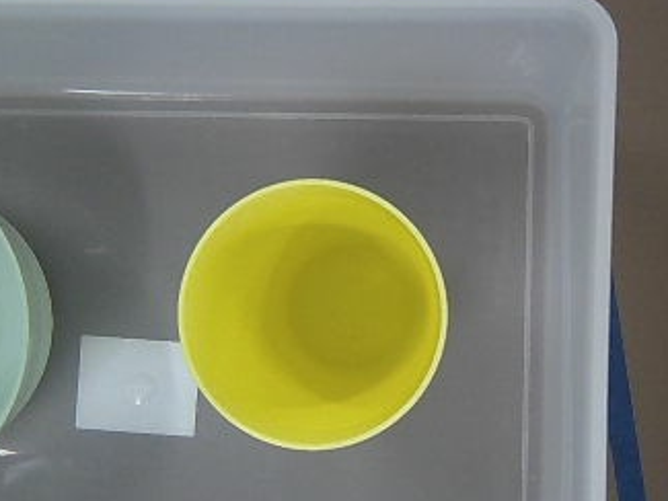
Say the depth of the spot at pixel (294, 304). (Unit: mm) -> 350 mm
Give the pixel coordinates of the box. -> (582, 395)
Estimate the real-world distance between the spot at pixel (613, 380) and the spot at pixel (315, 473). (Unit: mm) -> 115 mm
